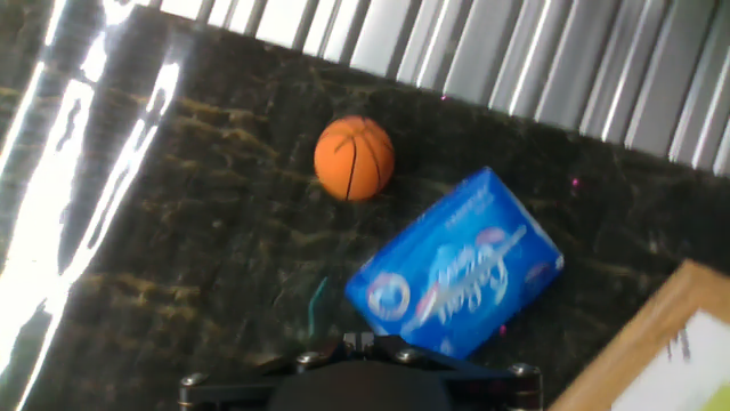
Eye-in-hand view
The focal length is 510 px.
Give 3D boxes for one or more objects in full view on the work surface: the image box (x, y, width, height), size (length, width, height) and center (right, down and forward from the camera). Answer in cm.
1. blue tissue pack: [346, 168, 217, 190]; [13.9, 9.7, 5.4]; [6.6, 5.1, 39.3] cm

